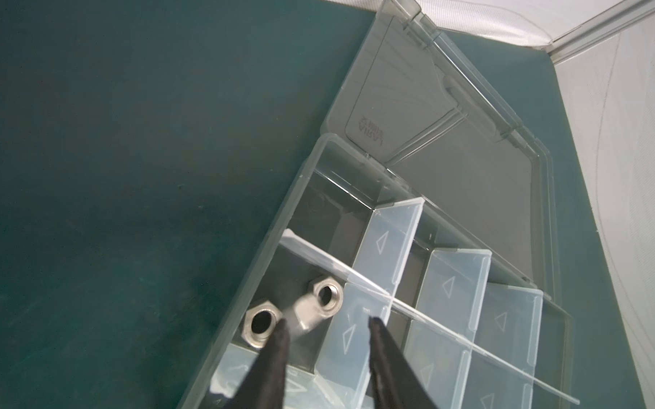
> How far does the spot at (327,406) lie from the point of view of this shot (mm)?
138 millimetres
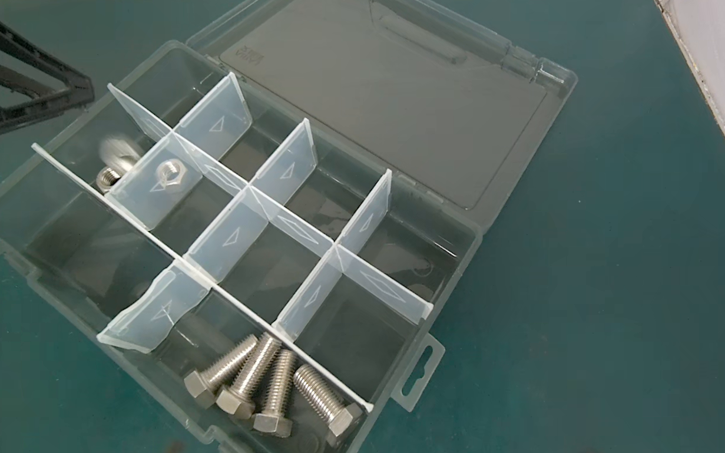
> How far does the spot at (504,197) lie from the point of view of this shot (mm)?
335 millimetres
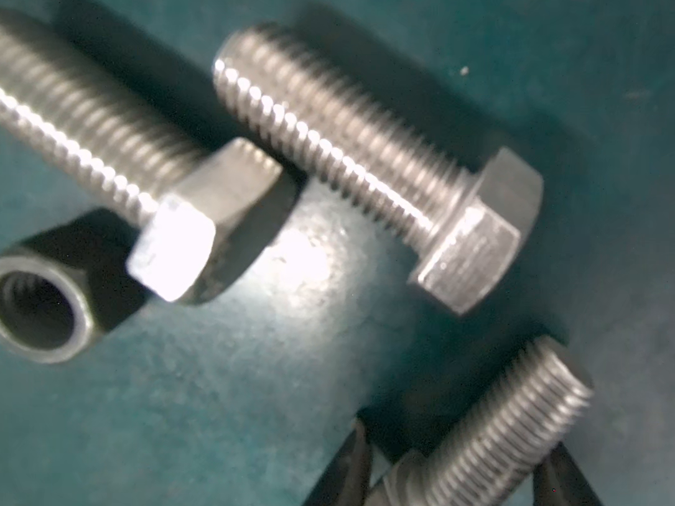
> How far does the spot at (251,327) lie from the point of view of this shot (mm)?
97 millimetres
